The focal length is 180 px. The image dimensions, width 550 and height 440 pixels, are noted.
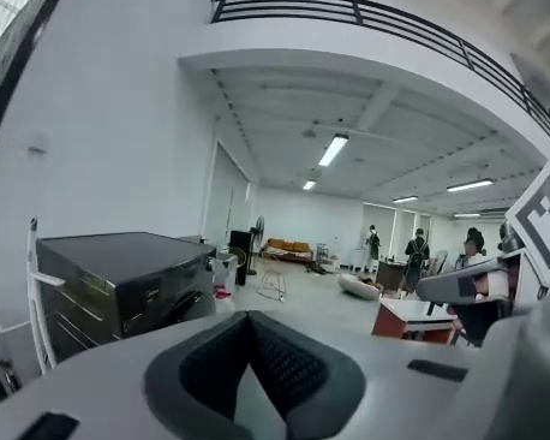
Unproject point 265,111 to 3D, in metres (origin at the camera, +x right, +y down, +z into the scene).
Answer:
(-0.092, -1.578, 2.414)

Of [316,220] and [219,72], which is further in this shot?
[316,220]

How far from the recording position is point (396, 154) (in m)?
3.038

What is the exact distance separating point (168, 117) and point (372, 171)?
432.0 centimetres

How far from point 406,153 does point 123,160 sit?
13.096ft

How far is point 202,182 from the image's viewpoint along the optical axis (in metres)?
2.162

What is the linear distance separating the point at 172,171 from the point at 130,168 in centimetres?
52.5

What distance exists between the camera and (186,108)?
1498mm

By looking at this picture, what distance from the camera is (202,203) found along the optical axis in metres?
2.257

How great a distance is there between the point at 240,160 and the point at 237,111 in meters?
1.567

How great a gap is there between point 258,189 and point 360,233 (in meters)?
3.979

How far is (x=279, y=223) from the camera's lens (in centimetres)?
642.0

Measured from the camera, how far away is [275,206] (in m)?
6.430

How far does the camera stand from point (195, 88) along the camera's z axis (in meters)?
1.545

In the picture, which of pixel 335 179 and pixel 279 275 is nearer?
pixel 279 275

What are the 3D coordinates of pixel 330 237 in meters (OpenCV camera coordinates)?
(1.976, 0.605, 6.361)

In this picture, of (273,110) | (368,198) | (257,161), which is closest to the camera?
(273,110)

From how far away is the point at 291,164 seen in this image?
457.5cm

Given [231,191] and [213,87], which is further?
[231,191]

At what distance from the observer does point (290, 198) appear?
6.403 meters

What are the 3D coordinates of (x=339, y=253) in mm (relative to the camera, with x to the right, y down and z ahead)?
(2301, 1159, 6350)

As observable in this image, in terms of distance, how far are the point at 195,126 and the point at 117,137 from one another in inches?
42.20

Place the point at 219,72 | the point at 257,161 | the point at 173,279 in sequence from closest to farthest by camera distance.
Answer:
1. the point at 173,279
2. the point at 219,72
3. the point at 257,161
